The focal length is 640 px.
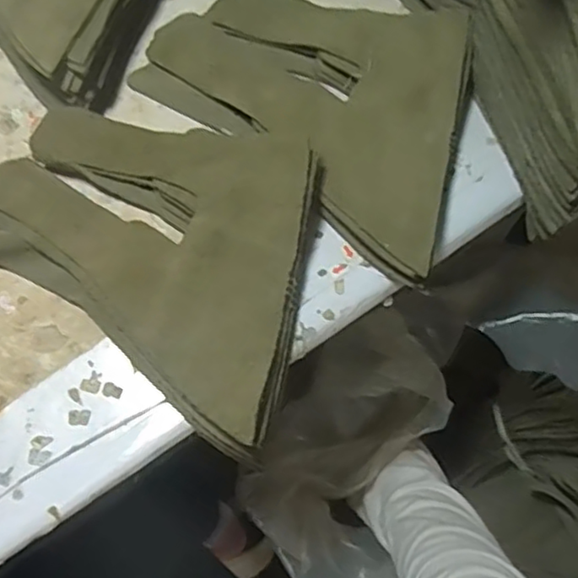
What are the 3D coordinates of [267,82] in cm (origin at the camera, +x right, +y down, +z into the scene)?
(-1.3, -12.1, 37.3)

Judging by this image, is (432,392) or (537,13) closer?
(537,13)

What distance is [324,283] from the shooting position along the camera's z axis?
340 millimetres

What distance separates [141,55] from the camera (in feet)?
1.293

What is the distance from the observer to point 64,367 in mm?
326

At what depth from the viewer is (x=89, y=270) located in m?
0.327

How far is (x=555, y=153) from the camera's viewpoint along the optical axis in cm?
31.6

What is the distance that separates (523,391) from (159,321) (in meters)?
0.359

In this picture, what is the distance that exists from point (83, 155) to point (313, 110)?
0.132 meters

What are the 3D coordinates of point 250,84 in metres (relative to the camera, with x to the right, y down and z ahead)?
(-0.023, -0.119, 0.372)

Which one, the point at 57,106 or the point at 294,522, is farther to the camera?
the point at 294,522

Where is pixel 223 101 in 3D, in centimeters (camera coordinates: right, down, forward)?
(-3.8, -10.9, 37.3)

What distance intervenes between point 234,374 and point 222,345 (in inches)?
0.62

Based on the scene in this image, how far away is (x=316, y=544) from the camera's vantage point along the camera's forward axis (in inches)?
17.21

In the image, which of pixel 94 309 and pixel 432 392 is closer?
pixel 94 309

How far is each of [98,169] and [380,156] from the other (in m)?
0.157

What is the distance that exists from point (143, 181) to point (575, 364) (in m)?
0.300

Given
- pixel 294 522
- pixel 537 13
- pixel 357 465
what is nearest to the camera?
pixel 537 13

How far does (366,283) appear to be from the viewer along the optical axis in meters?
0.340

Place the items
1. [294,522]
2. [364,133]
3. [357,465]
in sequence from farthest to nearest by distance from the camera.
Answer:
[357,465]
[294,522]
[364,133]

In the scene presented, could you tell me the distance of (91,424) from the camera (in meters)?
0.316

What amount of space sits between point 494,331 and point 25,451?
1.008ft

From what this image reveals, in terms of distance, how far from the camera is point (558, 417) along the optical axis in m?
0.525
